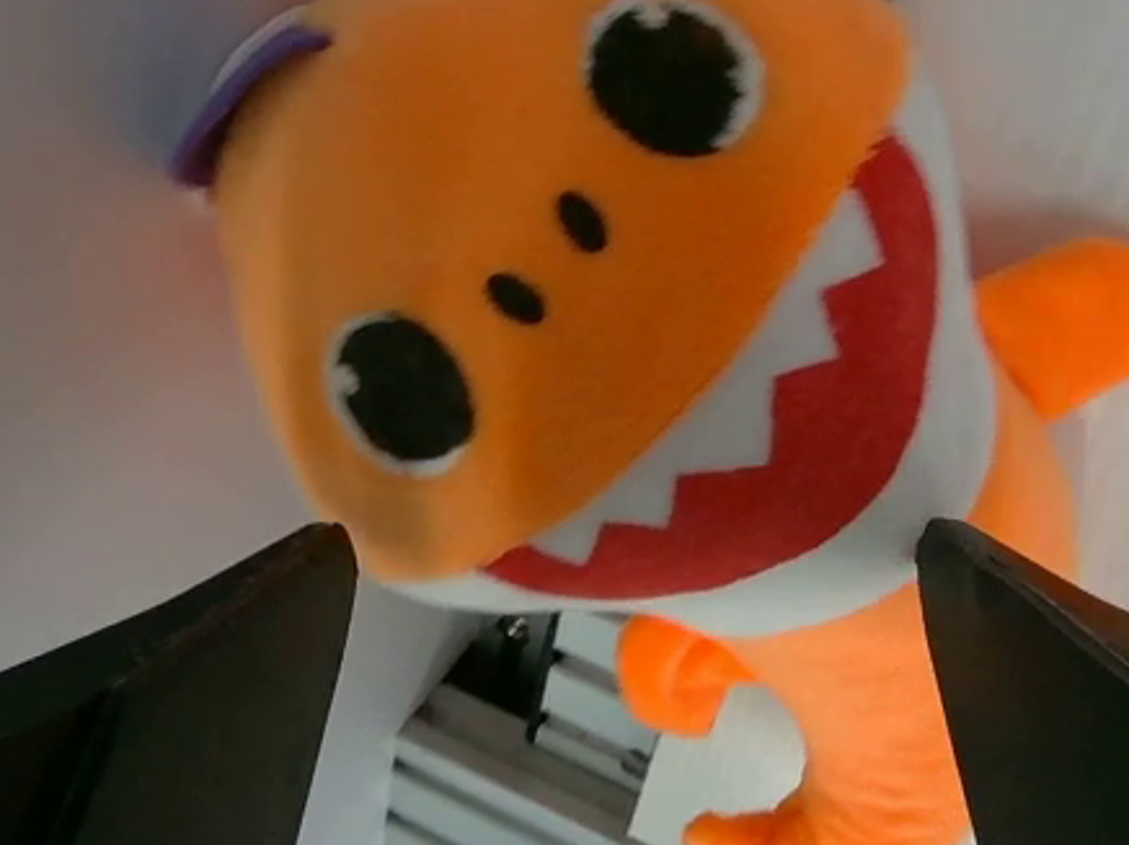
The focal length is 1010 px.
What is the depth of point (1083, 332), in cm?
17.9
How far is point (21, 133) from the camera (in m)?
0.121
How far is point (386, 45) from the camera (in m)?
0.128
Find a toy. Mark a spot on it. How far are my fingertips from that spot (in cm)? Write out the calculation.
Where the fingertips would meet: at (632, 550), depth ≈ 14.9 cm
Toy: at (616, 326), depth ≈ 12.7 cm
Forward = object depth - fingertip depth = 12.7 - 14.9 = -2.2 cm
Right of the fingertips ≈ -0.2 cm
Down from the fingertips ≈ -3.1 cm
Straight-line distance = sqrt(forward^2 + right^2 + down^2) = sqrt((-2.2)^2 + (-0.2)^2 + (-3.1)^2) = 3.8 cm
